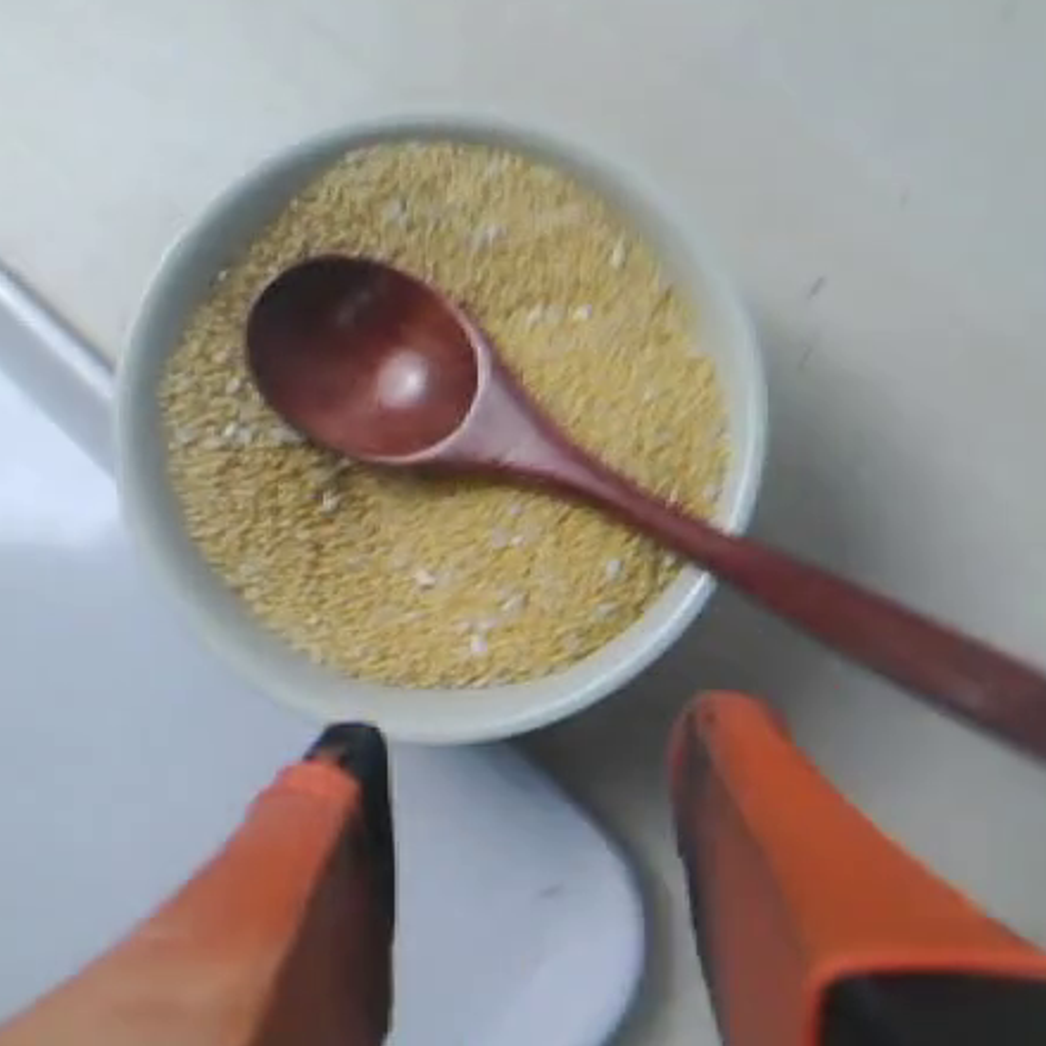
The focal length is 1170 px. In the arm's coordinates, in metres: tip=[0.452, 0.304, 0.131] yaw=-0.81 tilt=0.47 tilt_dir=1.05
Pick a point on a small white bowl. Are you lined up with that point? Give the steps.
Small white bowl: at (412, 714)
Spot straight below the gripper: (613, 697)
Error right in the image: about -0.035 m
Error up in the image: about 0.000 m
Image right, in the arm's axes = (cos(yaw), sin(yaw)) = (cos(-0.81), sin(-0.81)) = (0.689, -0.724)
Image up, in the arm's axes = (-sin(yaw), cos(yaw)) = (0.724, 0.689)
Move = error right * image right + error up * image up = -0.035 * (0.689, -0.724) + 0.000 * (0.724, 0.689) = (-0.024, 0.025) m
Target = tip + move = (0.452, 0.304) + (-0.024, 0.025) = (0.428, 0.329) m
Length of the move = sqrt((-0.024)^2 + 0.025^2) = 0.035 m
Lined up (within 0.02 m)? 0.035 >= 0.02, so no
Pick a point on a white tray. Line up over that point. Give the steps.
White tray: at (10, 752)
Spot straight below the gripper: (613, 697)
Error right in the image: about -0.142 m
Error up in the image: about -0.017 m
Image right, in the arm's axes = (cos(yaw), sin(yaw)) = (cos(-0.81), sin(-0.81)) = (0.689, -0.724)
Image up, in the arm's axes = (-sin(yaw), cos(yaw)) = (0.724, 0.689)
Move = error right * image right + error up * image up = -0.142 * (0.689, -0.724) + (-0.017) * (0.724, 0.689) = (-0.110, 0.091) m
Target = tip + move = (0.452, 0.304) + (-0.110, 0.091) = (0.342, 0.395) m
Length of the move = sqrt((-0.110)^2 + 0.091^2) = 0.143 m
Lined up to begin with (within 0.02 m)? 0.143 >= 0.02, so no
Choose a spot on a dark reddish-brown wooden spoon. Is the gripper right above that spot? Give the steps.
Dark reddish-brown wooden spoon: at (369, 360)
Spot straight below the gripper: (613, 697)
Error right in the image: about -0.046 m
Error up in the image: about 0.067 m
Image right, in the arm's axes = (cos(yaw), sin(yaw)) = (cos(-0.81), sin(-0.81)) = (0.689, -0.724)
Image up, in the arm's axes = (-sin(yaw), cos(yaw)) = (0.724, 0.689)
Move = error right * image right + error up * image up = -0.046 * (0.689, -0.724) + 0.067 * (0.724, 0.689) = (0.017, 0.079) m
Target = tip + move = (0.452, 0.304) + (0.017, 0.079) = (0.469, 0.383) m
Length of the move = sqrt(0.017^2 + 0.079^2) = 0.081 m
Lined up (within 0.02 m)? 0.081 >= 0.02, so no
